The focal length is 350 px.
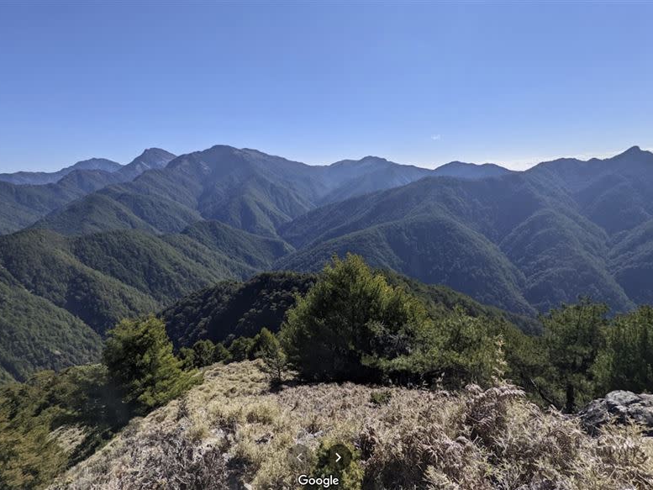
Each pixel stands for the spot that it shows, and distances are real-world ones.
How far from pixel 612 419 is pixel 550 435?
77.4 inches

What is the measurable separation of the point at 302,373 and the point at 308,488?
15975mm

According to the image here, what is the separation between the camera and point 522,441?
572 centimetres

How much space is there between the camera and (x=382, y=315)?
19.9 m

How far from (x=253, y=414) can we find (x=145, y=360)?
14442 millimetres

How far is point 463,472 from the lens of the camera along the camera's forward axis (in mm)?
5201

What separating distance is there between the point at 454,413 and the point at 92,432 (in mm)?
23797

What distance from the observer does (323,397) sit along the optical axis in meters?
12.4

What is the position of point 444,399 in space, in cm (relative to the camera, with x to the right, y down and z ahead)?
(290, 386, 854)

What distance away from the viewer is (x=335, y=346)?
20055 millimetres

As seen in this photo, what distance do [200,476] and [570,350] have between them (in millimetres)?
30869

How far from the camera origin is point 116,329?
68.8 feet

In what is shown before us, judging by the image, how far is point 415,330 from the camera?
19130 millimetres

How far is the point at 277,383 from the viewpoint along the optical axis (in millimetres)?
19391

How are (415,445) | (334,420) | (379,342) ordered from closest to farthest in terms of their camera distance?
(415,445), (334,420), (379,342)

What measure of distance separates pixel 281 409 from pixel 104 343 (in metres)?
15.5

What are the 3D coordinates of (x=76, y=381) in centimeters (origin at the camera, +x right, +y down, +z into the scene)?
(-1912, 1052, 2613)

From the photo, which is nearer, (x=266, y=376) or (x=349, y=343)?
(x=349, y=343)

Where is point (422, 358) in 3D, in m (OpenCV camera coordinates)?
(4.11, 4.95, 14.84)

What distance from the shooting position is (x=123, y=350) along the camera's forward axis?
67.4ft

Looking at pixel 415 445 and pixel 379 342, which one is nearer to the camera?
pixel 415 445

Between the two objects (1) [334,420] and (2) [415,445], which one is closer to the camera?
(2) [415,445]

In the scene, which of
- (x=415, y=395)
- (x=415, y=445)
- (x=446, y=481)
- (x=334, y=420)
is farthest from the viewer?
(x=415, y=395)
